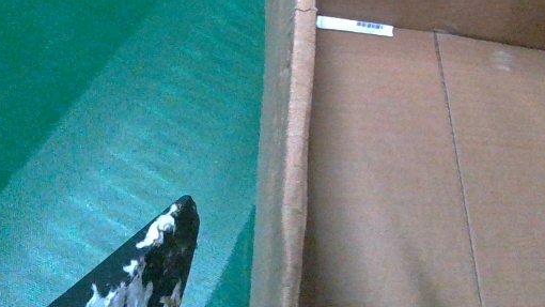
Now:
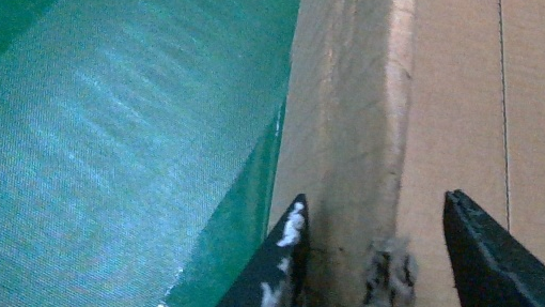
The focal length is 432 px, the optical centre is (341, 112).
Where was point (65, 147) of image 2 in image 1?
[61, 268]
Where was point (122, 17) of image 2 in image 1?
[108, 141]
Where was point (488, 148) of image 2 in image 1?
[450, 215]
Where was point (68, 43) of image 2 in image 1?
[61, 171]
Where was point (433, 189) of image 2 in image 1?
[403, 263]
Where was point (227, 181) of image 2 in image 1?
[212, 280]
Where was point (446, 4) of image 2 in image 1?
[396, 90]
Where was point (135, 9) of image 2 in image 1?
[119, 132]
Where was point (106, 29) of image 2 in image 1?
[94, 153]
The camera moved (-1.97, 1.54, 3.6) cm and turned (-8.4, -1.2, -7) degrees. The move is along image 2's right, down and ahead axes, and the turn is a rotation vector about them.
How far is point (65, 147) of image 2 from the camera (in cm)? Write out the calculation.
Same point in image 1: (61, 268)
Lens distortion: small
Corrected for the turn = (61, 268) rotated by (8.4, 1.2, 7) degrees = (71, 166)
Parallax in y = 166 − 147 = 19 px
Pixels from centre = 166 − 112 = 54 px
Depth = (focal length × move down − pixels from centre × move ahead) / parallax = (432 × 1.54 − 54 × 3.6) / 19 = (665.28 − 194.4) / 19 = 470.88 / 19 = 24.8 cm
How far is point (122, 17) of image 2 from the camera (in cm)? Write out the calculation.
Same point in image 1: (108, 141)
Lens distortion: small
Corrected for the turn = (108, 141) rotated by (8.4, 1.2, 7) degrees = (120, 50)
Parallax in y = 50 − 17 = 33 px
Pixels from centre = 50 − 112 = -62 px
Depth = (focal length × move down − pixels from centre × move ahead) / parallax = (432 × 1.54 − (-62) × 3.6) / 33 = (665.28 − (-223.2)) / 33 = 888.48 / 33 = 26.9 cm
